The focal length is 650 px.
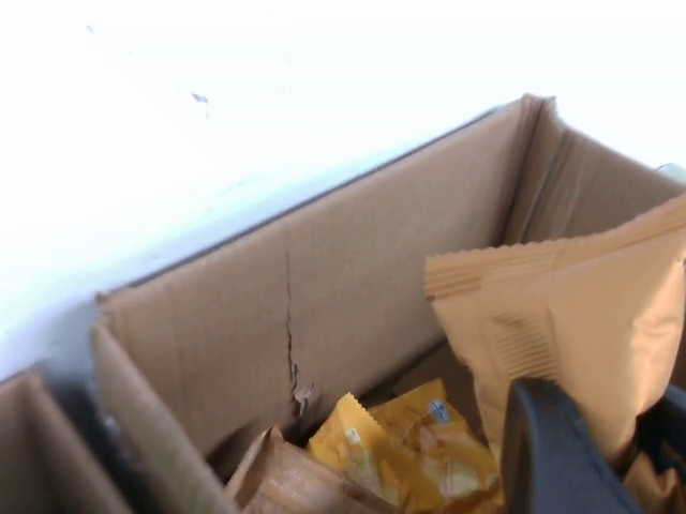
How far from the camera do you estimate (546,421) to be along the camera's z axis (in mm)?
94

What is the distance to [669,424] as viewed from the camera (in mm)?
101

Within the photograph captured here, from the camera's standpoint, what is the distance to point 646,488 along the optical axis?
0.347ft

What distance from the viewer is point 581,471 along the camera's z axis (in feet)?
0.266

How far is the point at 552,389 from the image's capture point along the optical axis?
0.106 metres

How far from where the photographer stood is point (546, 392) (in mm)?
104

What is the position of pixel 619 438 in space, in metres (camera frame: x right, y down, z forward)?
(0.046, 0.028, 0.107)

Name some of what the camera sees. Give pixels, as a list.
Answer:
- yellow packet [414, 450]
- tan snack packet [585, 321]

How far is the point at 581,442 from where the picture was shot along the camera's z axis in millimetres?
88

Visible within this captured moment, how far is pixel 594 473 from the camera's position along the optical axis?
0.265 ft
